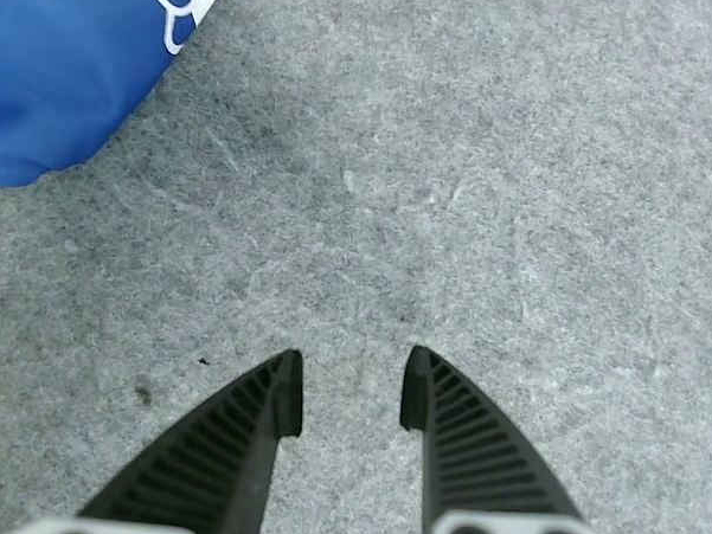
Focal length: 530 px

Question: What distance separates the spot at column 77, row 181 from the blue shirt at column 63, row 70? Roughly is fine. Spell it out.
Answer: Five centimetres.

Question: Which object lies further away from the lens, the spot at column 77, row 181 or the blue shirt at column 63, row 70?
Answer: The spot at column 77, row 181.

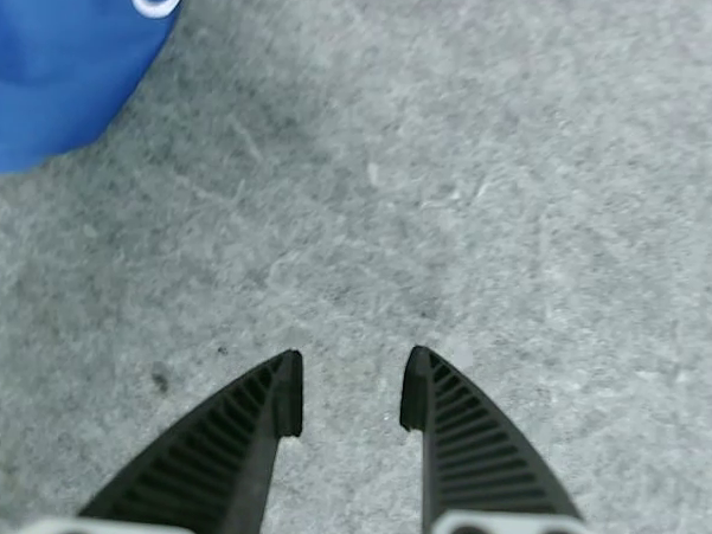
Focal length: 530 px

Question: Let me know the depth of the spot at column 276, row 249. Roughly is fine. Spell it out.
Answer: Twenty-three centimetres.

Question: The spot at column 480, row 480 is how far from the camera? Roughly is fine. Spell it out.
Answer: Nine centimetres.

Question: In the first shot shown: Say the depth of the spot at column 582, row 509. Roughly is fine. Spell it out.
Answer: Twenty-three centimetres.

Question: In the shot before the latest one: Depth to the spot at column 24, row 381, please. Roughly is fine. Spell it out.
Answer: Twenty-one centimetres.

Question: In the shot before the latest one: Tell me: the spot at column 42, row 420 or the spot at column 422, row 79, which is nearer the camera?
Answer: The spot at column 42, row 420.

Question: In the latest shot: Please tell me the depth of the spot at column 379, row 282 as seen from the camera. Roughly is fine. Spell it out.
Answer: Twenty-three centimetres.

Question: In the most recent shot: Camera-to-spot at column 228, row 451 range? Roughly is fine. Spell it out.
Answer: Nine centimetres.

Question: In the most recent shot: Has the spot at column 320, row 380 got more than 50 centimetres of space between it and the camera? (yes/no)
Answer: No.

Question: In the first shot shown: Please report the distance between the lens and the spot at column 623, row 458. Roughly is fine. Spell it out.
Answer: Twenty-four centimetres.

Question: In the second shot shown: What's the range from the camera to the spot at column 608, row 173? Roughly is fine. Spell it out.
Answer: Twenty-five centimetres.

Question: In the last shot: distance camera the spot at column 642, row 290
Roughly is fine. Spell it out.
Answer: Twenty-four centimetres.

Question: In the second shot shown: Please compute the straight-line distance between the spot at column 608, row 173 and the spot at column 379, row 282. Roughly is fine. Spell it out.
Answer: Twelve centimetres.

